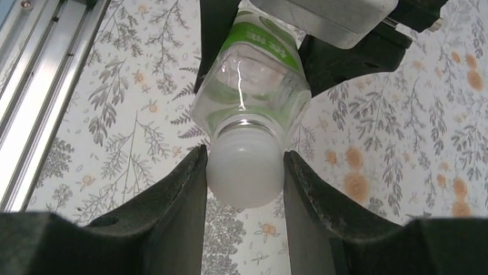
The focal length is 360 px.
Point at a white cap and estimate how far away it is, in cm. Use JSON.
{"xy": [245, 157], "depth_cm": 14.0}
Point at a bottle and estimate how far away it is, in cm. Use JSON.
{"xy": [253, 96], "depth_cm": 17.6}
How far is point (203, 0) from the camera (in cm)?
16.5
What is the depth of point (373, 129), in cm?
53.8
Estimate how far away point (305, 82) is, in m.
0.198
